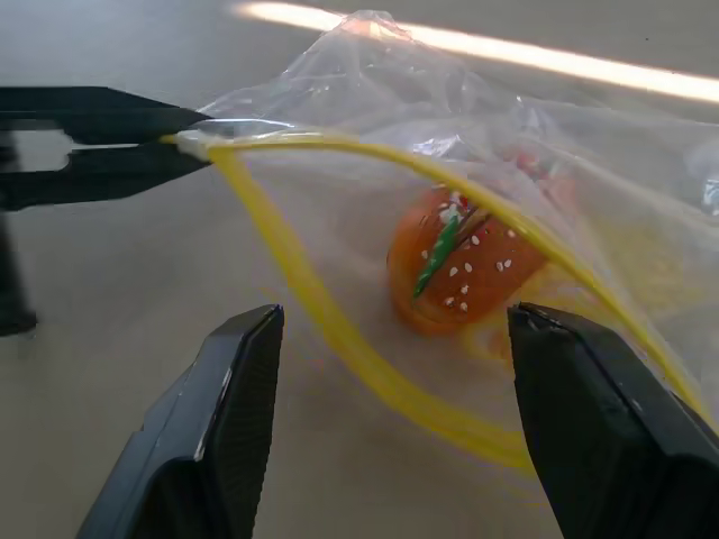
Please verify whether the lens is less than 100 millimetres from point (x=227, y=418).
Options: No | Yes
Yes
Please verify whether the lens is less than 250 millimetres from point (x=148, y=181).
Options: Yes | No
Yes
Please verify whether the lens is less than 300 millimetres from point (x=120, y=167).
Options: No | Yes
Yes
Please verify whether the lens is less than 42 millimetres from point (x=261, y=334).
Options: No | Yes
No
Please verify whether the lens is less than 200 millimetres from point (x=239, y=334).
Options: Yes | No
Yes
